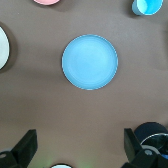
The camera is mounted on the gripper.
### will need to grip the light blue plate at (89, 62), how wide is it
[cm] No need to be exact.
20

